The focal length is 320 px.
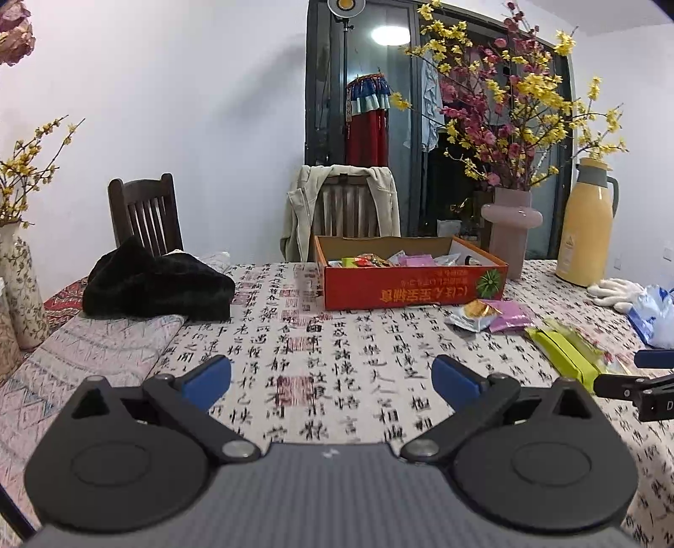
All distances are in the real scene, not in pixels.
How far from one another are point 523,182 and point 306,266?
534 mm

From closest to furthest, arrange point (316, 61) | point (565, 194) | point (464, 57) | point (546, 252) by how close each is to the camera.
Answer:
point (464, 57) → point (316, 61) → point (565, 194) → point (546, 252)

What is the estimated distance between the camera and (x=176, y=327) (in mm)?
397

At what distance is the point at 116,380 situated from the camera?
0.875 feet

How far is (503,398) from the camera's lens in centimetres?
7.7

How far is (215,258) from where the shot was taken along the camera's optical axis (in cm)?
69.6

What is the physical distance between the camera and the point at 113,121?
26.61 inches

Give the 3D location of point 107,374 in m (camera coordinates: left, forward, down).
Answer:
(0.253, 0.276, 0.107)

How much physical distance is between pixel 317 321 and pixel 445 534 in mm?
421

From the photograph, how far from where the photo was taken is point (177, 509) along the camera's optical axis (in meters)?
0.038

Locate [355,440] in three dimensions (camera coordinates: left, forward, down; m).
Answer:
(-0.019, 0.243, 0.136)

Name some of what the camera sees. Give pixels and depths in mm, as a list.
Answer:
- pink packet (510, 316): 417 mm
- silver-and-yellow packet (474, 317): 423 mm
- orange cardboard box (405, 291): 488 mm
- lime-green packet (565, 352): 315 mm
- black cloth (156, 283): 444 mm

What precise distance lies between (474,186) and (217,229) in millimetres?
3333

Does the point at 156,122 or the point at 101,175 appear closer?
the point at 101,175

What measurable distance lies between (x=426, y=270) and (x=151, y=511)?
0.479 m

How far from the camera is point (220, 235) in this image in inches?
73.14

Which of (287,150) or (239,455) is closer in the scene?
(239,455)

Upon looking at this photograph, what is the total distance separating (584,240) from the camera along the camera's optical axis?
0.566 m
